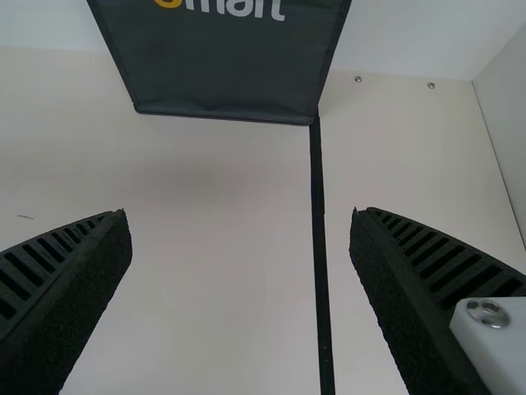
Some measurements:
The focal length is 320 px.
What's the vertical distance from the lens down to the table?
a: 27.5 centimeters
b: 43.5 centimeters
b
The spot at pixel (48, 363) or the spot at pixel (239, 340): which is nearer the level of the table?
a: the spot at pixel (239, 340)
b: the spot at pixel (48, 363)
a
